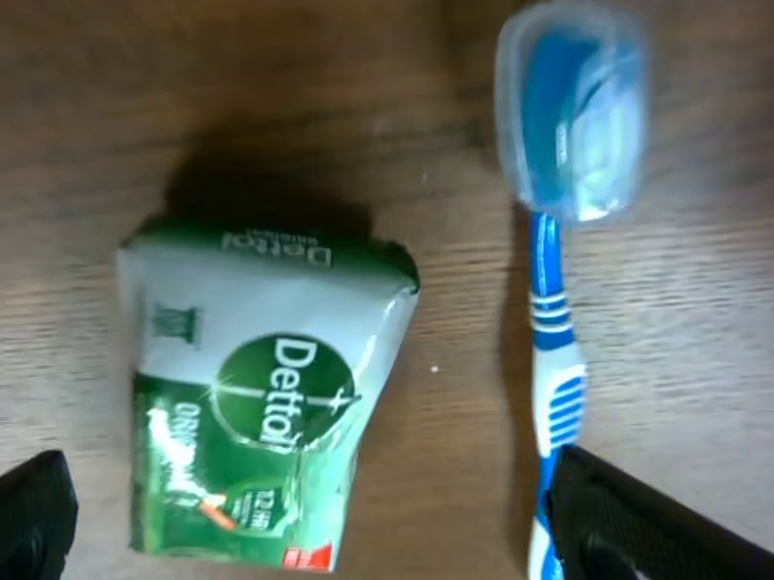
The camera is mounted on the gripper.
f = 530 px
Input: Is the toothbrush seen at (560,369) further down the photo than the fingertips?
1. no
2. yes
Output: 1
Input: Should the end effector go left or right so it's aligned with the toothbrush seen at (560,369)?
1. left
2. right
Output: 2
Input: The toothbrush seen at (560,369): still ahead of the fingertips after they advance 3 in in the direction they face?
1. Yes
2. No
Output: 2
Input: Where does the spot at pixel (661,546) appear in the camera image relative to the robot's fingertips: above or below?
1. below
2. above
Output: 1
